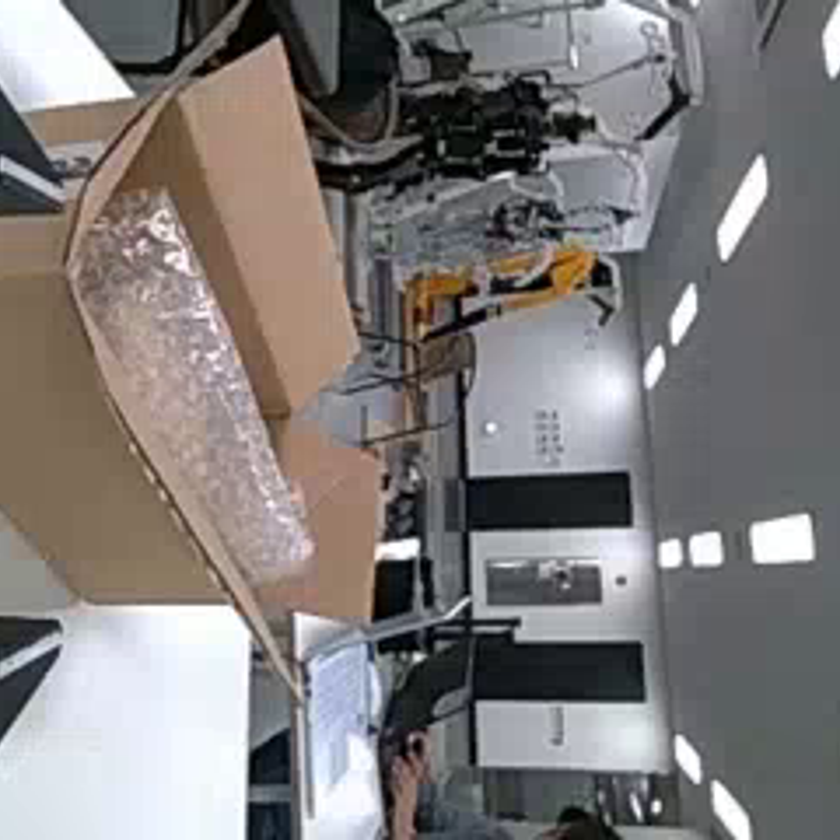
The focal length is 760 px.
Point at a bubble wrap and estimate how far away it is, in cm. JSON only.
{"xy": [145, 292], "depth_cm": 29.0}
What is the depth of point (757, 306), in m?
5.291
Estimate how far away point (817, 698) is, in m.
4.585
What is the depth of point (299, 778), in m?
1.127
